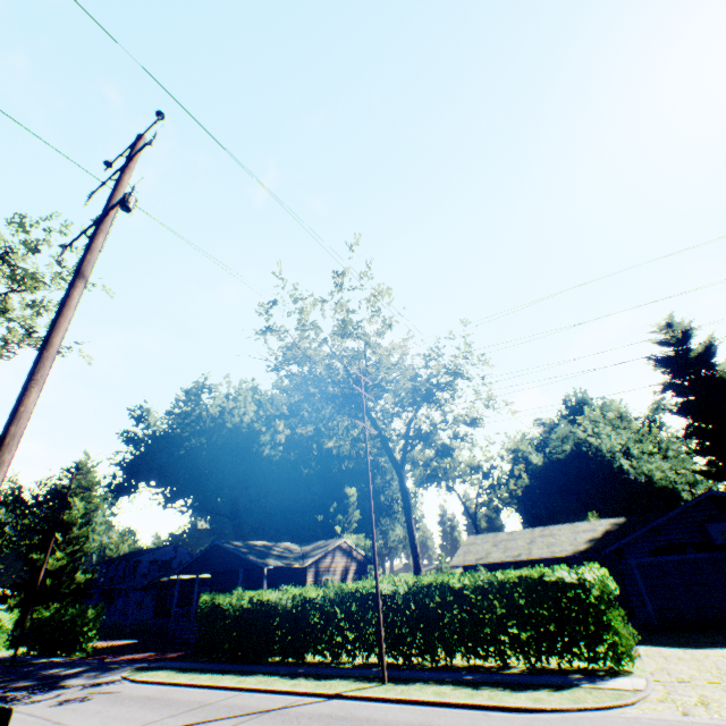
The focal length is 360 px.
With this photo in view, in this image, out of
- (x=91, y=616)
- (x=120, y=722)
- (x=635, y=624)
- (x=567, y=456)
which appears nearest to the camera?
(x=120, y=722)

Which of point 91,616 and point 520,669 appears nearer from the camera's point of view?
point 520,669

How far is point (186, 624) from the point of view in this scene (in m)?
28.6

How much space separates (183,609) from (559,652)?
1169 inches

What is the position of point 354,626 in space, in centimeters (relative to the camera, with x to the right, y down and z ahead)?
(-36, 1122, 1544)

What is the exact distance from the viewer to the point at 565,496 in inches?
1972

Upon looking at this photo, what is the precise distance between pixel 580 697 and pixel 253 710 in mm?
9078

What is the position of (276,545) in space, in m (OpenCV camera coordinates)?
(-8.18, 17.16, 34.22)

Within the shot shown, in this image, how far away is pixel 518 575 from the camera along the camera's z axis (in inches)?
526

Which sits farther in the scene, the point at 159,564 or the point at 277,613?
the point at 159,564

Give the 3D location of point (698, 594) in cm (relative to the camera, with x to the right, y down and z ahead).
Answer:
(1607, 1112, 1741)

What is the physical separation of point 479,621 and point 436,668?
2.67m

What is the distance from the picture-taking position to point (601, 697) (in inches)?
363

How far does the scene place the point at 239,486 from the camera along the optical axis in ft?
193

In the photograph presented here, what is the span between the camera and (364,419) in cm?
1652

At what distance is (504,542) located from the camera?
2861 centimetres

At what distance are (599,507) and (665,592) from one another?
3929cm

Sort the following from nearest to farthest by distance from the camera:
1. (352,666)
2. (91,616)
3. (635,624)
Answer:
(352,666) < (635,624) < (91,616)

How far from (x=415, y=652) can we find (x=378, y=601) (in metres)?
4.38

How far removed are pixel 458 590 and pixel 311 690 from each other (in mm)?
6183

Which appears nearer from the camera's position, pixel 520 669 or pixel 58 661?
pixel 520 669

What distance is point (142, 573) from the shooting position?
54.0m

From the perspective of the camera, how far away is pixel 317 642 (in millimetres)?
15859
